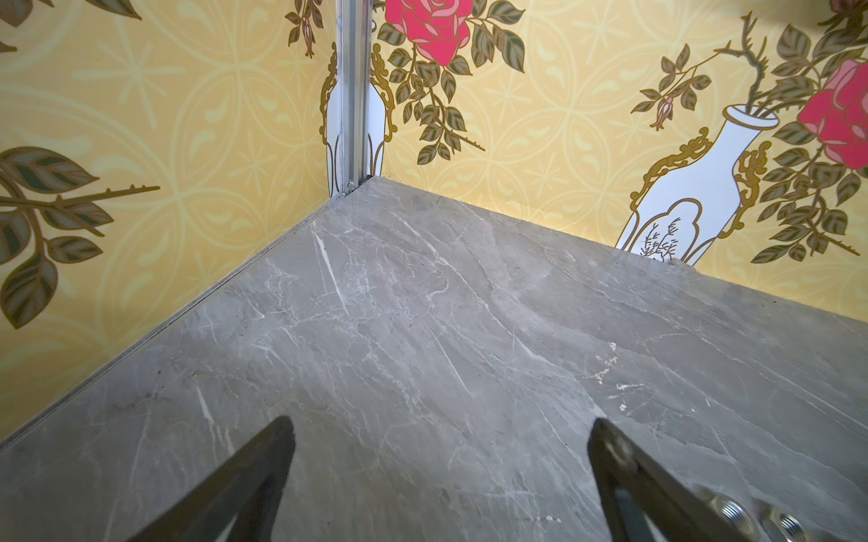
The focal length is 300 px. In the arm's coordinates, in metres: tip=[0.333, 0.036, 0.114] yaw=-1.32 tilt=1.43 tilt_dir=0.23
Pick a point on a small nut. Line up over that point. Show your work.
Small nut: pixel (782, 525)
Where the gripper would land: below the picture
Offset right in the picture ≈ 0.248 m
Offset up in the picture ≈ 0.021 m
Picture right, in the arm's axes = (cos(yaw), sin(yaw)) = (cos(-1.32), sin(-1.32)) = (0.248, -0.969)
Picture up, in the arm's axes = (-sin(yaw), cos(yaw)) = (0.969, 0.248)
Move = offset right · picture right + offset up · picture up = 0.248 · (0.248, -0.969) + 0.021 · (0.969, 0.248) = (0.082, -0.235) m
Target = tip + move = (0.333, 0.036) + (0.082, -0.235) = (0.415, -0.199) m
Distance to move = √(0.082² + (-0.235)²) = 0.249 m
Lined up already (within 0.02 m)? 0.249 ≥ 0.02, so no
